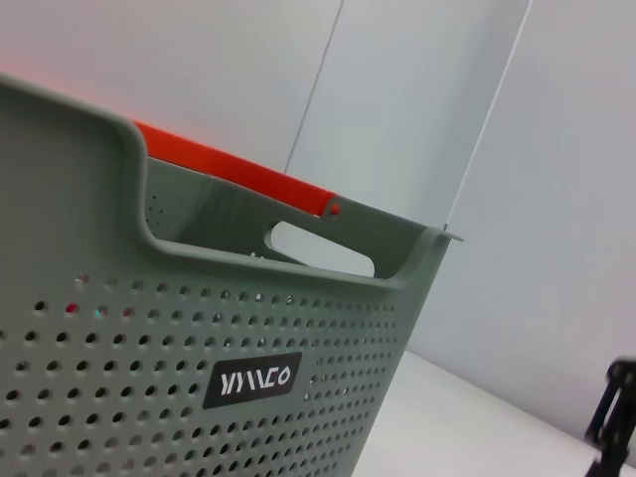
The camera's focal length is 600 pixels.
[INFO] measured depth of the surface at (522, 362) (inches): 34
[INFO] 3D dist the surface at (253, 53) to the surface at (522, 362) (inches): 23
[INFO] estimated 3D distance, the surface at (592, 15) to the surface at (628, 83) (inches): 4
[INFO] distance from camera to the surface at (628, 83) (inches): 32
[INFO] depth at the surface at (518, 35) (inches): 35
[INFO] lens-to-surface at (253, 53) distance (inches): 21
